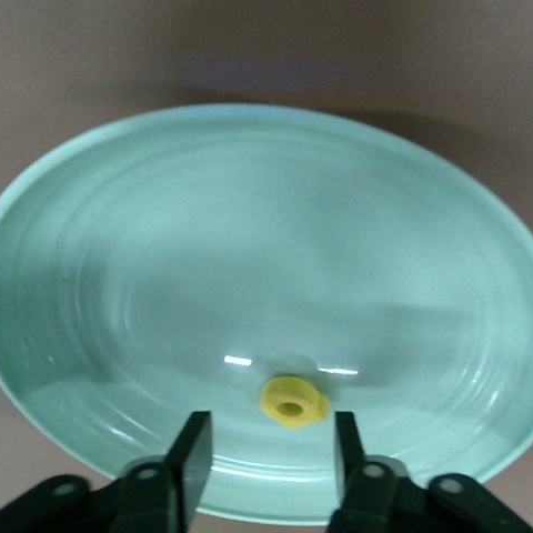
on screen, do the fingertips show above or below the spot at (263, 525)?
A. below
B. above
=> B
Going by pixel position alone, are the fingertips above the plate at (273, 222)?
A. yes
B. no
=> B
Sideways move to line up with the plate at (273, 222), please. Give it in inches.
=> right by 0.1 in
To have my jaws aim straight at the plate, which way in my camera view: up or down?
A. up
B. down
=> A
